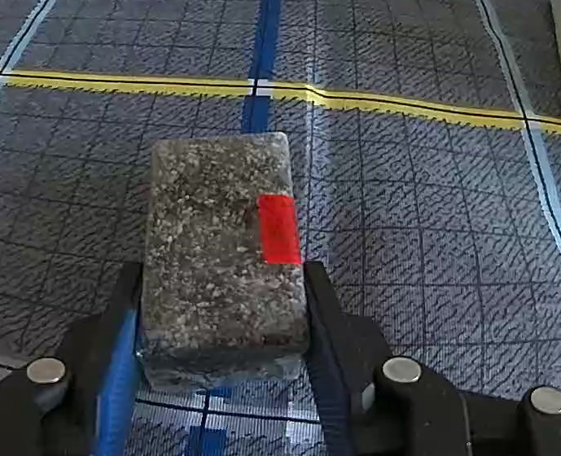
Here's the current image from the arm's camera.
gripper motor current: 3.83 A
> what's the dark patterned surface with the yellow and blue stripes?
a checked fabric
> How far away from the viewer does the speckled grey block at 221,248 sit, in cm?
10.7 centimetres
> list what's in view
stone-like block, gripper fingers, checked fabric
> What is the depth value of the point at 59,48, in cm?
17.8 centimetres
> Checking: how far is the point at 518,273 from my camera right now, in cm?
13.6 centimetres
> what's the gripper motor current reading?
The gripper motor current is 3.83 A.
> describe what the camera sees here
A gripper's two fingers are on either side of a speckled grey block with a red patch, over a dark checked fabric with yellow and blue stripes.
